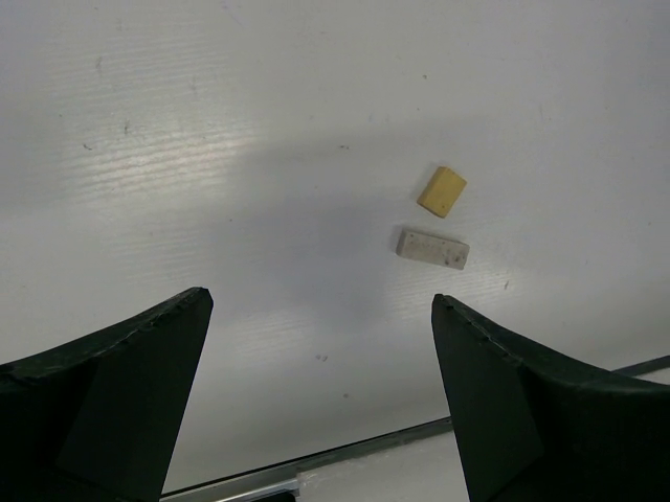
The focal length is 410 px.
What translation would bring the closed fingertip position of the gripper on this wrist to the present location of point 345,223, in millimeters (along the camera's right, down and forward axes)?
(14, -40, 153)

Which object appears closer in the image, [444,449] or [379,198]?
[379,198]

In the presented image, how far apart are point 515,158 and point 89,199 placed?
30.8 cm

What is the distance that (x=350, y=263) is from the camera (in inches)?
12.18

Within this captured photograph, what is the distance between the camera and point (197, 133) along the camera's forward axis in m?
0.269

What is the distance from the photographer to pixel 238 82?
26.8 cm

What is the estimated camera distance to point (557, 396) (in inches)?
2.57

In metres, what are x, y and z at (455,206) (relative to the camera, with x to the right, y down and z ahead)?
(0.094, -0.037, 0.318)

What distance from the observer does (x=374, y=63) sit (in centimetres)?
28.4

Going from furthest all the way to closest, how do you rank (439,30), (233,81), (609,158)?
(609,158), (439,30), (233,81)

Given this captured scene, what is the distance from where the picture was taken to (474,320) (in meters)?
0.112

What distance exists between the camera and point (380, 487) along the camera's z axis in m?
0.353

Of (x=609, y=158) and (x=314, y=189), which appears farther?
(x=609, y=158)

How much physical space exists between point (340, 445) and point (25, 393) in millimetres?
315

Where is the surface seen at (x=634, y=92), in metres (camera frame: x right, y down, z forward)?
(0.244, -0.132, 0.331)

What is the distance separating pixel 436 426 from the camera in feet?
1.168

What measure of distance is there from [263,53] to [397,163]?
0.118 meters

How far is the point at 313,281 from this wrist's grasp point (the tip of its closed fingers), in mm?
157

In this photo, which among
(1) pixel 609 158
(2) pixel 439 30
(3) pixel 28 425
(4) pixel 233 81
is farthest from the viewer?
(1) pixel 609 158

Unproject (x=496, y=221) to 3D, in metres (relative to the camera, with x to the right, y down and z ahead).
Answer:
(0.130, -0.027, 0.329)

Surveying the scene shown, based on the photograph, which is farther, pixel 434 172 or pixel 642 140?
pixel 642 140

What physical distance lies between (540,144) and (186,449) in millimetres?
364

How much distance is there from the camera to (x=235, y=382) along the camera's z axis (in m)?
0.310

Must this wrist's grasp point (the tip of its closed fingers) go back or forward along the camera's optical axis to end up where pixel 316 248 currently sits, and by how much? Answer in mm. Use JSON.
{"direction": "forward", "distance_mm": 152}

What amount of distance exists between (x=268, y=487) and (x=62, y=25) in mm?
356

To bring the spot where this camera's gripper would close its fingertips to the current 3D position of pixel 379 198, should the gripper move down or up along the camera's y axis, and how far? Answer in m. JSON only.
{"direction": "up", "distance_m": 0.058}

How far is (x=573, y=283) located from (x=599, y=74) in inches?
6.76
